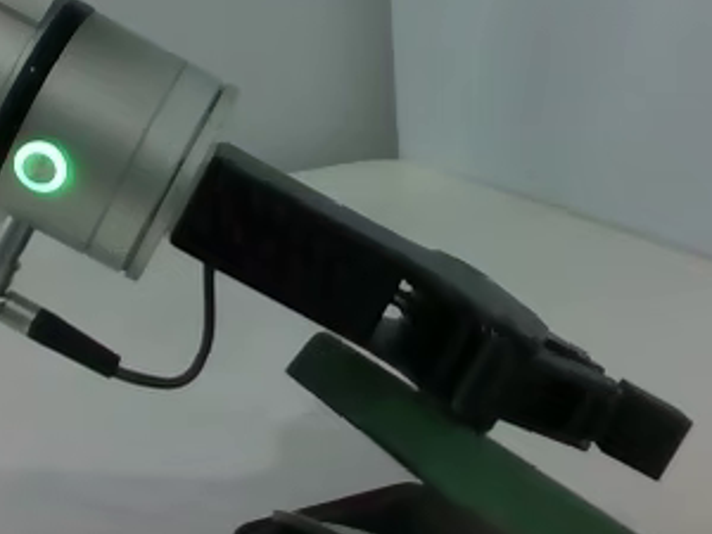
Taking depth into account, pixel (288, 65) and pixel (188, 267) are 227 mm apart.
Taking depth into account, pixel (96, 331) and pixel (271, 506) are 191 mm apart.
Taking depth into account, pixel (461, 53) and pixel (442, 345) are 522 mm apart.
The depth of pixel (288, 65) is 913 mm.
